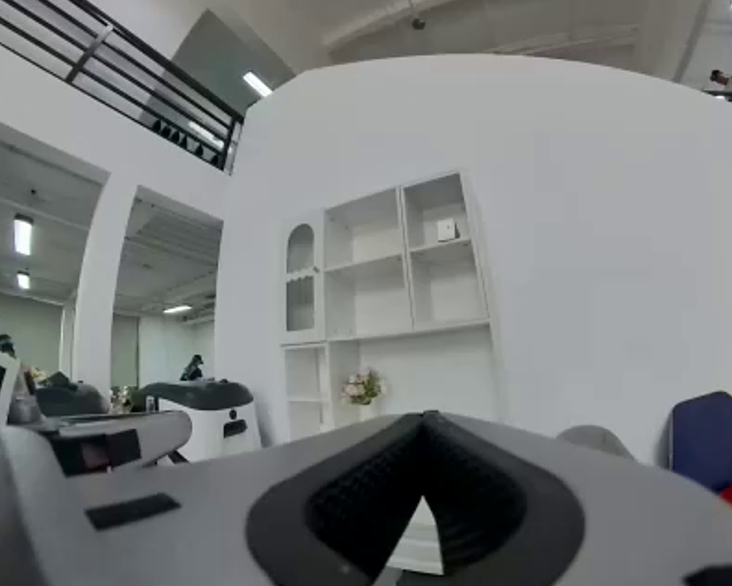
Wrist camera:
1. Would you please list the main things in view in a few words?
White shelving unit, flowers, railing, ceiling lights, dark blue chair back, white-and-black machine
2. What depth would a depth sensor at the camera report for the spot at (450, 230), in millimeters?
1016 mm
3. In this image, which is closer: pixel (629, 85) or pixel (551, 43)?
pixel (629, 85)
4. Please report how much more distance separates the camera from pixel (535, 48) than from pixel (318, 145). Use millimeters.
1143 mm
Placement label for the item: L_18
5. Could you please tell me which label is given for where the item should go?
L_18
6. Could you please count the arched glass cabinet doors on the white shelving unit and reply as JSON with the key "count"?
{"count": 1}
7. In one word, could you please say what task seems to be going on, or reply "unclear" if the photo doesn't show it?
Unclear
